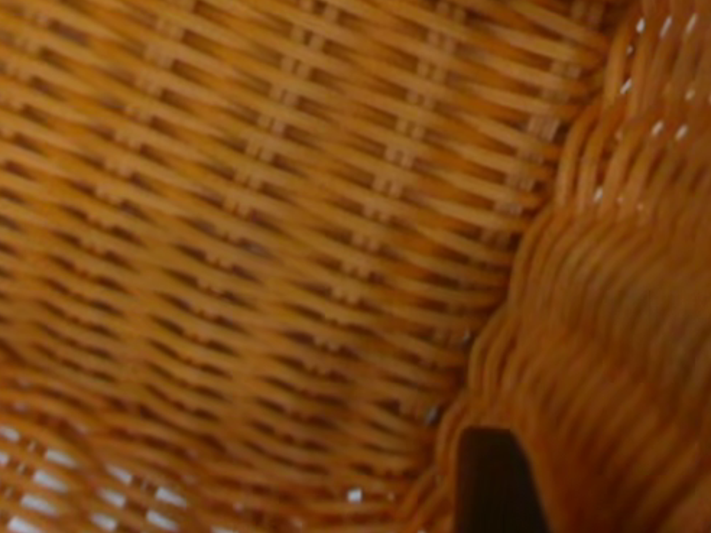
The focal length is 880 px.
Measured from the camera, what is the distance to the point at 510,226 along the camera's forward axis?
0.547 feet

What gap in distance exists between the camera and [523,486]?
106 millimetres

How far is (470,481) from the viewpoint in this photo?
0.358 ft

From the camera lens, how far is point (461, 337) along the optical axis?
173mm

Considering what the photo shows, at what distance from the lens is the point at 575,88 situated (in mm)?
161

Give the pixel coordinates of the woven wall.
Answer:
[643, 356]

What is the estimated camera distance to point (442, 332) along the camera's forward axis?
0.17 meters

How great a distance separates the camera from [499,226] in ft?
0.55
